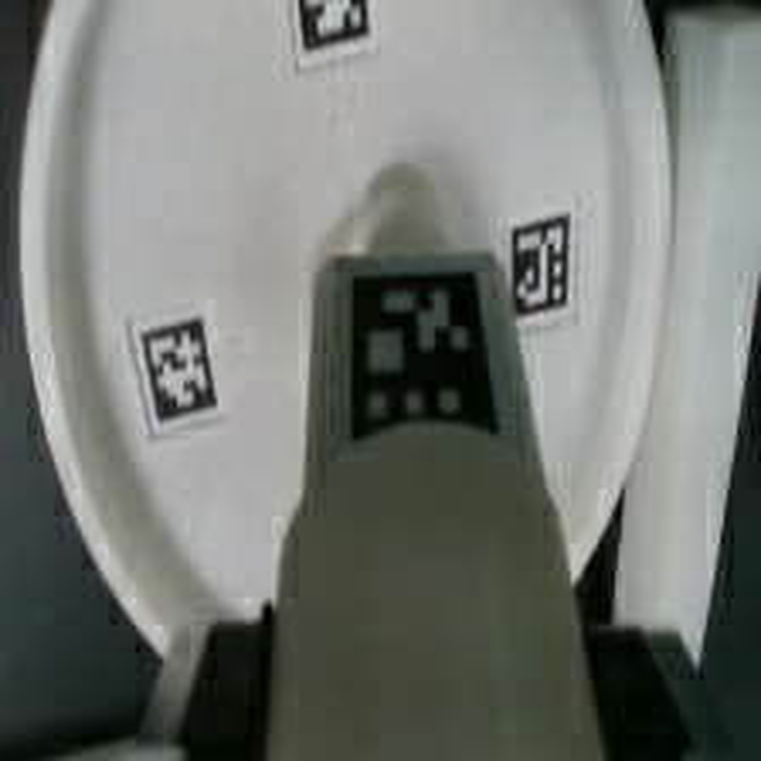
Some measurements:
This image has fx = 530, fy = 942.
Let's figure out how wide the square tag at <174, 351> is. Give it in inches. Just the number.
1.0

